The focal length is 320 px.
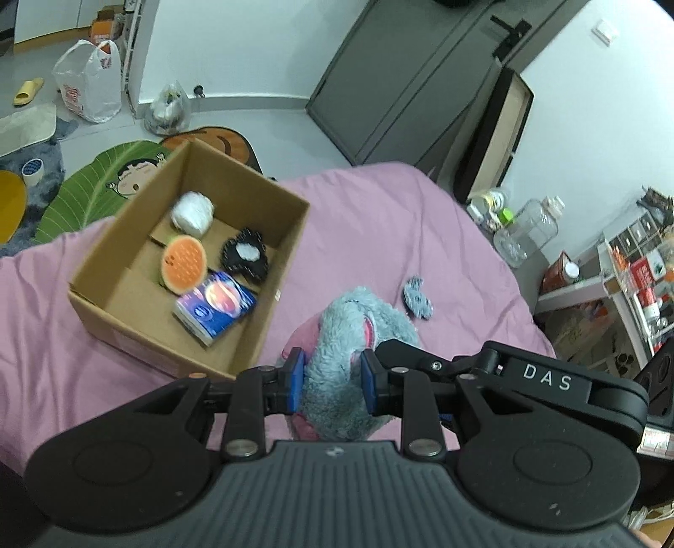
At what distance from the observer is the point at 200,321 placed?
0.26m

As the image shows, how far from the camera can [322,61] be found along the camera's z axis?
49.21 inches

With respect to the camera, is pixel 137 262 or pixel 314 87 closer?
pixel 137 262

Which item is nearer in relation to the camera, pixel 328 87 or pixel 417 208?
pixel 417 208

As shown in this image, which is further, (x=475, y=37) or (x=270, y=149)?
(x=270, y=149)

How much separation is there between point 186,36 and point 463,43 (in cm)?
101.0

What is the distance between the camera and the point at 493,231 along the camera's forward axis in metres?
0.77

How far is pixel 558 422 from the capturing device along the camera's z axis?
0.06 metres

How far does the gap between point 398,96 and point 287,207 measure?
1.12 m

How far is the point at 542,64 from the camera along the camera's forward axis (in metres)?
0.69

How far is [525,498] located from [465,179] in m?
0.84

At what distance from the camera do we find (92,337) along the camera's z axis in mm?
221

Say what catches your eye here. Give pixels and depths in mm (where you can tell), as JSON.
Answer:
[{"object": "grey plush toy", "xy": [354, 337], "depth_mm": 146}, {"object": "pink bed cover", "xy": [379, 219], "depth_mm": 500}, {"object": "cardboard box", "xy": [291, 236]}]

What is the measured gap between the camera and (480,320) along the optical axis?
49.2cm

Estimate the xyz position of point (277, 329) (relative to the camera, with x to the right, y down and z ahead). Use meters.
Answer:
(-0.060, 0.052, 0.328)

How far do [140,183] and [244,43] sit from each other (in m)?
0.69

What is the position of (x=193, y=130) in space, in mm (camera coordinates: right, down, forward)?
(-548, -588, 1041)

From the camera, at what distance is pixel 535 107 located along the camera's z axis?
2.556 ft
